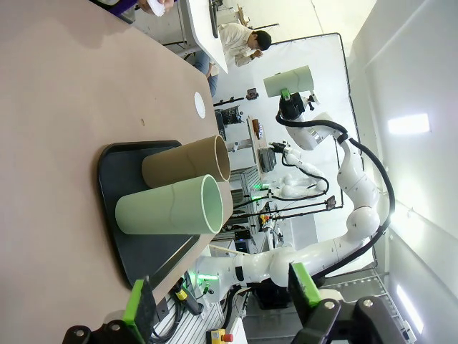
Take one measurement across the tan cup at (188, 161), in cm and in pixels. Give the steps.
Physical size ≈ 16.6 cm
Edges: (142, 165), (228, 158)
Apparent size = √((228 − 142)² + (165 − 158)²) = 86 px
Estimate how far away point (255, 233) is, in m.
2.615
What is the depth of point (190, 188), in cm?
34.4
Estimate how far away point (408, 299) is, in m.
2.791
